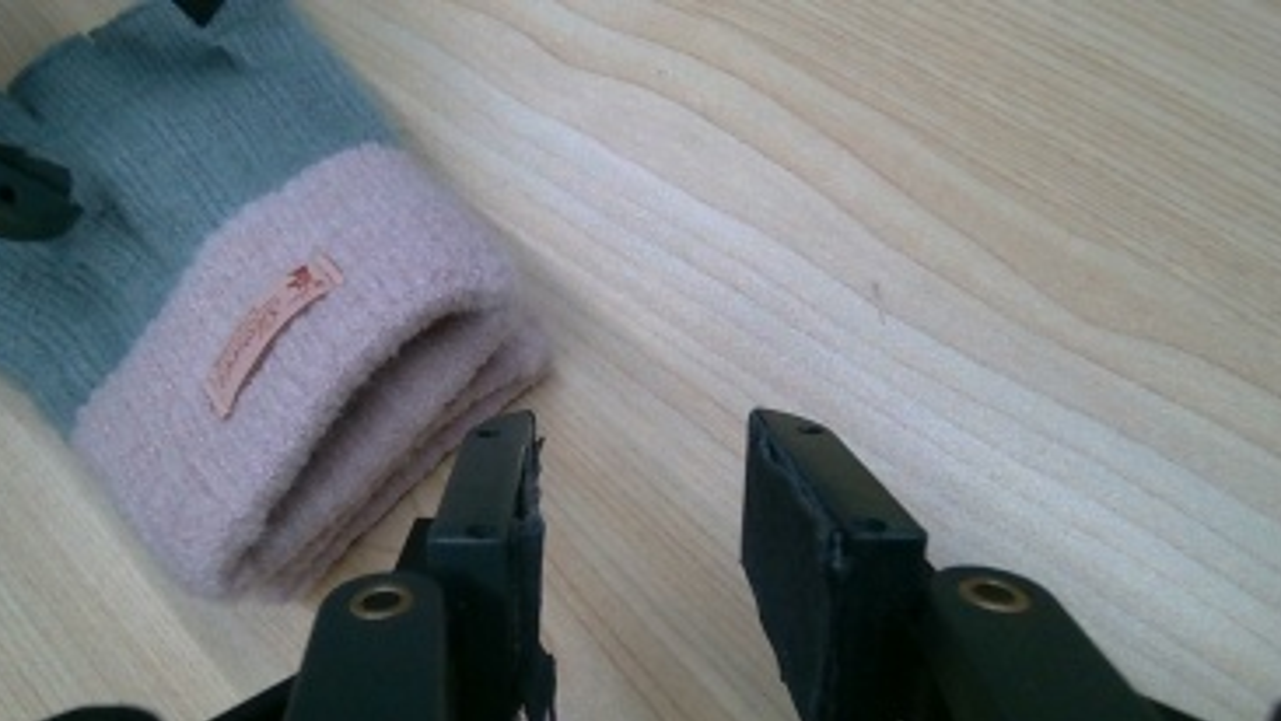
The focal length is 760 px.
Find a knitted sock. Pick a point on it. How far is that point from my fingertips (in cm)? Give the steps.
Where the fingertips would meet: pixel (639, 464), depth ~ 11.2 cm
Knitted sock: pixel (264, 334), depth ~ 13.0 cm
Ahead = object depth - fingertip depth = 13.0 - 11.2 = 1.8 cm
Right of the fingertips ~ -6.3 cm
Down from the fingertips ~ -2.1 cm
Total distance = sqrt(ahead**2 + right**2 + down**2) = sqrt(1.8**2 + (-6.3)**2 + (-2.1)**2) = 6.9 cm
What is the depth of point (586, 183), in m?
0.18
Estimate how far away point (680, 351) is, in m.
0.16
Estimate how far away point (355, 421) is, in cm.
13.5
